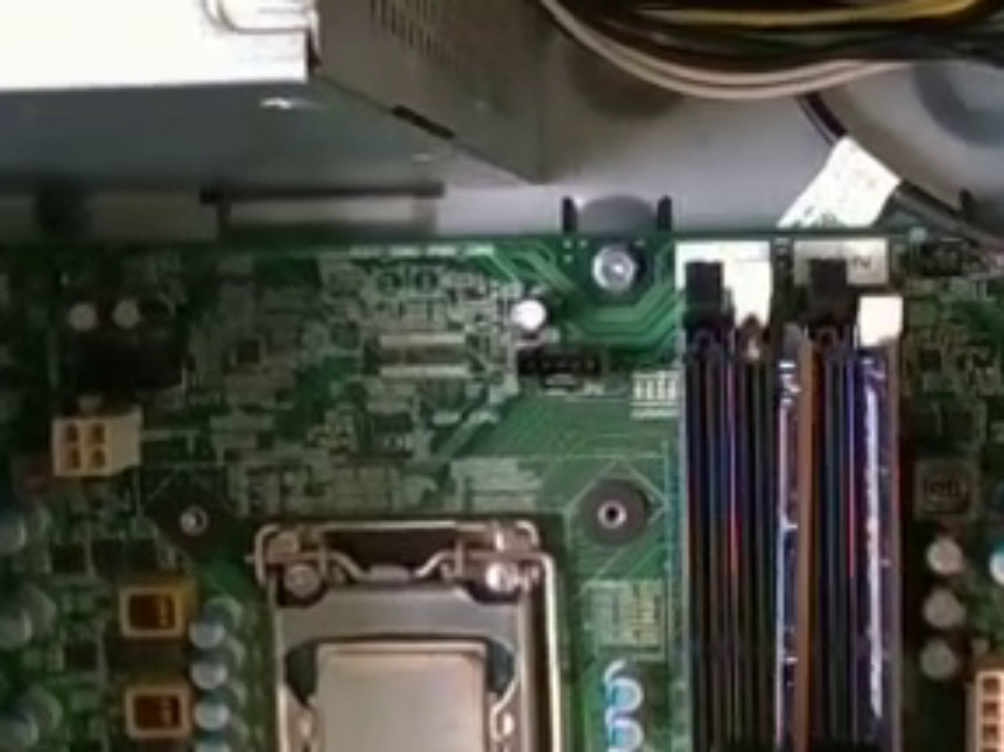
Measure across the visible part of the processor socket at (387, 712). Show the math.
True size ≈ 5.0 cm
Endpoints: (278, 723), (557, 696)
Size in the image = √((557 - 278)² + (723 - 696)²) = 280 px
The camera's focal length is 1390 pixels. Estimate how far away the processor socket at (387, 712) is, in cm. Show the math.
Depth = focal length × true size / size in the image = 1390 × 5.0 / 280 = 24.8 cm
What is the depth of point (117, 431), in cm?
24.2
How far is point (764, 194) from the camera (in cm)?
25.0
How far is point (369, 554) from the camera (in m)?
0.245
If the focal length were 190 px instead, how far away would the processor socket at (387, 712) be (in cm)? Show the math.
Depth = focal length × true size / size in the image = 190 × 5.0 / 280 = 3.4 cm
